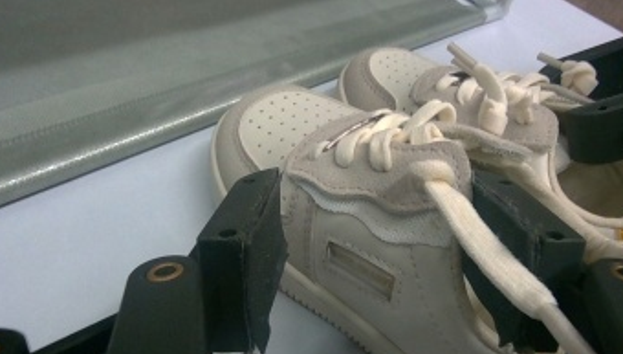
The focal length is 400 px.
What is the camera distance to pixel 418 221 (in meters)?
0.089

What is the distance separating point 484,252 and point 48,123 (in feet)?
0.598

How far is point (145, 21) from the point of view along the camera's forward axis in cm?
23.8

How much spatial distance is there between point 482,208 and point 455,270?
1.6 cm

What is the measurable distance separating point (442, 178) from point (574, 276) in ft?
0.106

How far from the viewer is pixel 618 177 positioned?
15.7 cm

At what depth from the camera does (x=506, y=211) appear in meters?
0.080

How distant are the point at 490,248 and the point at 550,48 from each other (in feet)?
1.029

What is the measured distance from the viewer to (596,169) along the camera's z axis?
6.30 inches

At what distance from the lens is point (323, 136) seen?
11.9 centimetres

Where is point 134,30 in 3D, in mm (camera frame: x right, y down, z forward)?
(-98, -82, 230)

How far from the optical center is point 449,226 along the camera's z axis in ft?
0.273

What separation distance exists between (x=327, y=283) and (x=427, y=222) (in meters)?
0.041

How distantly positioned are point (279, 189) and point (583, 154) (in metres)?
0.116

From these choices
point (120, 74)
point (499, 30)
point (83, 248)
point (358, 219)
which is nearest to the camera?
point (358, 219)

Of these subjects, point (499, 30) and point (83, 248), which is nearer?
point (83, 248)

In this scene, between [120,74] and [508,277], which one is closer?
[508,277]

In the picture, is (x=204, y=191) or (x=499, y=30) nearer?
(x=204, y=191)

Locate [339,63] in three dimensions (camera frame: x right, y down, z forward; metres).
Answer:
(0.017, -0.068, 0.240)

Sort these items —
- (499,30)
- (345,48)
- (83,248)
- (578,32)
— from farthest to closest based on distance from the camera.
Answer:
(578,32)
(499,30)
(345,48)
(83,248)

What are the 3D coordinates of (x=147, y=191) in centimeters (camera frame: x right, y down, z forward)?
(-6.7, 0.6, 16.8)

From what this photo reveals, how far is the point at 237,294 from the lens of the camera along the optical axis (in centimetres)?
7.4

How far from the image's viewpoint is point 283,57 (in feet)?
0.781
